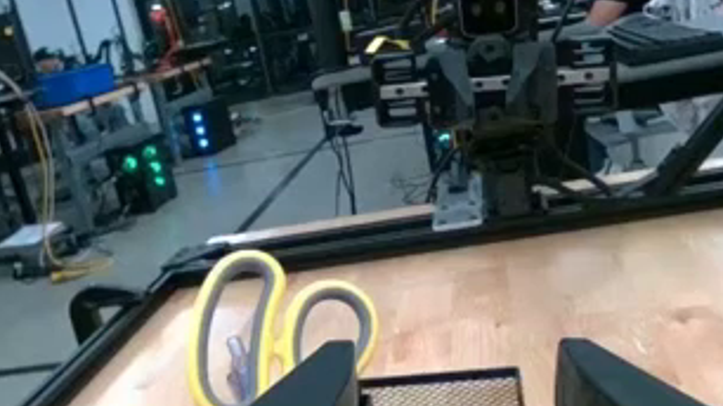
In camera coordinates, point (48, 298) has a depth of 383.0 cm.
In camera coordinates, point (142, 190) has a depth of 522.6 cm.
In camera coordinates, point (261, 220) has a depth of 440.3 cm.
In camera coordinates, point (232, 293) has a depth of 76.1 cm.
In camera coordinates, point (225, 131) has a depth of 571.5 cm.
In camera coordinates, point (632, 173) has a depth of 85.8 cm.
